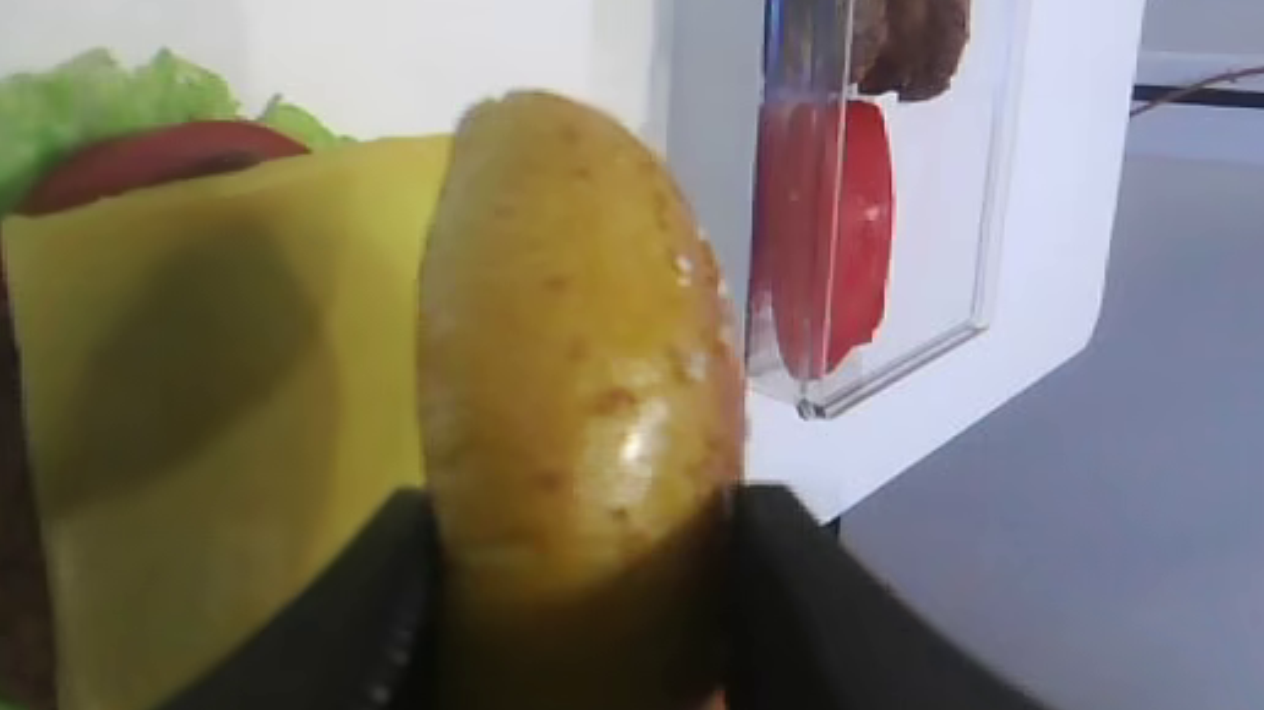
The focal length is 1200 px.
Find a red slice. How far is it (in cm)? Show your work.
Location: (826, 211)
Edge pixels: (818, 378), (827, 109)
Size in pixels = sqrt((827 - 818)^2 + (378 - 109)^2) = 269 px
Real size ≈ 7.5 cm
Depth = focal length * real size / size in pixels = 1200 * 7.5 / 269 = 33.5 cm
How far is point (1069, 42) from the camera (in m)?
0.58
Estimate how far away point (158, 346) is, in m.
0.16
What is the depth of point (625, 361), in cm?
10.2
